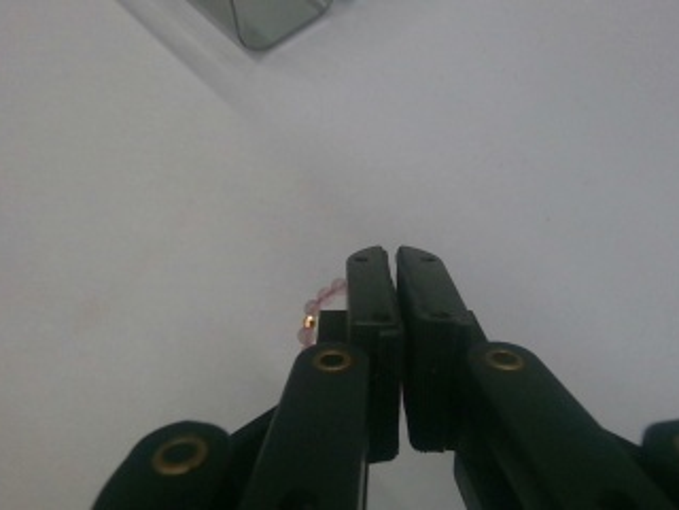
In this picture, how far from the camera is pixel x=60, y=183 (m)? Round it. 0.19
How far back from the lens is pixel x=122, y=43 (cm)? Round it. 22
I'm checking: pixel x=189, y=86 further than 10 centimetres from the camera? Yes.
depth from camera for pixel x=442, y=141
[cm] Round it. 21
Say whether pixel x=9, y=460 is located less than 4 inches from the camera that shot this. No.
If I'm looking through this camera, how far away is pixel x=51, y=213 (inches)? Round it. 7
